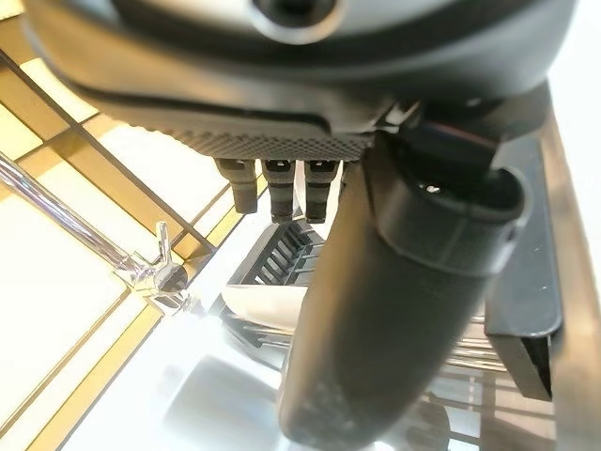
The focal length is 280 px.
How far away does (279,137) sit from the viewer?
0.218 feet

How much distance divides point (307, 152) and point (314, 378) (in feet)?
0.201

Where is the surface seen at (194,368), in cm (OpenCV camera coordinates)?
(-15.9, 17.6, 39.2)

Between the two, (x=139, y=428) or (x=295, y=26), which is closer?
(x=295, y=26)

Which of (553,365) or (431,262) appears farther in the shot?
(553,365)

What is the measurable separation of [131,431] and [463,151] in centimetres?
45.3

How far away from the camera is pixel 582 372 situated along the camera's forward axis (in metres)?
0.106

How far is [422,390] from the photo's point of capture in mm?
76

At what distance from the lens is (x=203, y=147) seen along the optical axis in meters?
0.076

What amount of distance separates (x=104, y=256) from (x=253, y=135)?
0.455 metres

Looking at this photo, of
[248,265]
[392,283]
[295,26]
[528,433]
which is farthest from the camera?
[248,265]

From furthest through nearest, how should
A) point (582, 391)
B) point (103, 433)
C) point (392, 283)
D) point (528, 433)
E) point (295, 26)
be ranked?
point (103, 433) → point (528, 433) → point (582, 391) → point (392, 283) → point (295, 26)

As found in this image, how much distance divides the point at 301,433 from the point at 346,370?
3.5 cm

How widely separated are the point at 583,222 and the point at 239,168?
0.161 m

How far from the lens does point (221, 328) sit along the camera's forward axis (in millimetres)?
412

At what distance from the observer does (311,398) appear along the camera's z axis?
84 millimetres

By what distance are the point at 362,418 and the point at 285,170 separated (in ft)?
0.362

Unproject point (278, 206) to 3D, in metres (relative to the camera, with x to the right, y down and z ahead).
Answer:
(-0.020, -0.019, 0.170)

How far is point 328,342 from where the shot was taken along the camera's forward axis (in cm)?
7.4

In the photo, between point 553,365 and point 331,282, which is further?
point 553,365

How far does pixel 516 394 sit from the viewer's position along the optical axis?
0.187 meters

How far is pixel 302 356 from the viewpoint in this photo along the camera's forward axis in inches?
3.24

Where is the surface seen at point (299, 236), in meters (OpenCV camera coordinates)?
(-0.025, -0.004, 0.527)
